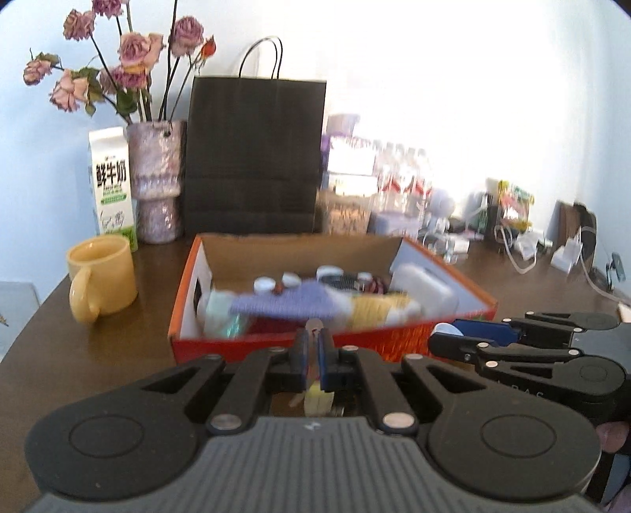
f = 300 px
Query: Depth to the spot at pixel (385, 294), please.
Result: About 32.2 centimetres from the camera.
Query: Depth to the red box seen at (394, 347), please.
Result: About 25.5 centimetres from the camera.
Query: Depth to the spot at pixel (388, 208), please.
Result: About 69.1 centimetres from the camera.
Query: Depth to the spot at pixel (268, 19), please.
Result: About 48.3 centimetres from the camera.
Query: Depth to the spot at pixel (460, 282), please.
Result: About 34.6 centimetres from the camera.
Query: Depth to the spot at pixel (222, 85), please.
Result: About 45.3 centimetres from the camera.
